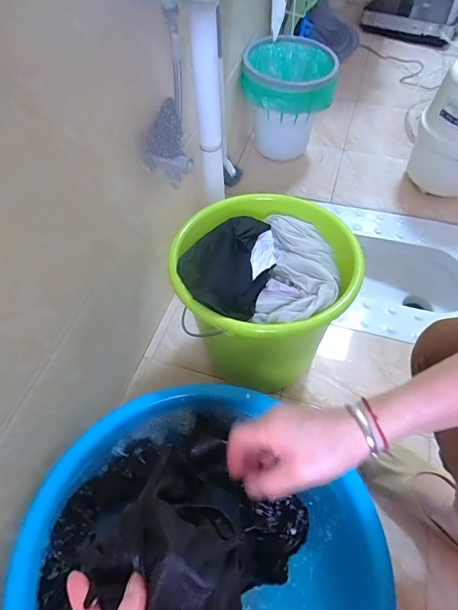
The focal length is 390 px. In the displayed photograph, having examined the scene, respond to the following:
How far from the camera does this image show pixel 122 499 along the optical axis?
597 mm

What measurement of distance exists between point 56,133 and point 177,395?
41.8cm

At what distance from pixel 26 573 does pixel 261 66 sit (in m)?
1.284

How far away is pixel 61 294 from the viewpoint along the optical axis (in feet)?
1.889

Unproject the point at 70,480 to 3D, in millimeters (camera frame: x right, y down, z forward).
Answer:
(-245, 273, 611)

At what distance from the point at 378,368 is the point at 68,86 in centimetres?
75.9

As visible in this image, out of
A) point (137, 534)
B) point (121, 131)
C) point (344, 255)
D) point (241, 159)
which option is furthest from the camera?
point (241, 159)

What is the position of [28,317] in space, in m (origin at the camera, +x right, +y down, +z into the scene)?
(-0.263, 0.017, 0.517)

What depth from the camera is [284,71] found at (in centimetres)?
118.0

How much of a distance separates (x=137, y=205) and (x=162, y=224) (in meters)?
0.097

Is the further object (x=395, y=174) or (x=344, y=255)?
(x=395, y=174)

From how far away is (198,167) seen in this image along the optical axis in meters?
0.913

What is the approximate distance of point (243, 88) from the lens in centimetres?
109.9

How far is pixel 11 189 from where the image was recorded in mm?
443

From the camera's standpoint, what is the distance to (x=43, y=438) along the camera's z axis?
0.599 m

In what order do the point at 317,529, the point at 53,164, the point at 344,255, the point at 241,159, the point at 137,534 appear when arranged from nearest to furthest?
the point at 137,534 → the point at 53,164 → the point at 317,529 → the point at 344,255 → the point at 241,159

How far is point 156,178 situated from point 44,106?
0.292m

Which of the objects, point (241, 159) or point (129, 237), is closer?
point (129, 237)

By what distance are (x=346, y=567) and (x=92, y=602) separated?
394 mm

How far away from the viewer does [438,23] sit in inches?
63.39

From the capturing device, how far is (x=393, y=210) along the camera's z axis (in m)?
1.136

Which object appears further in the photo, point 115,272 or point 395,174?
point 395,174

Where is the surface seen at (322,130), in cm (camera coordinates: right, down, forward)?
(31.9, -59.7, 135.0)
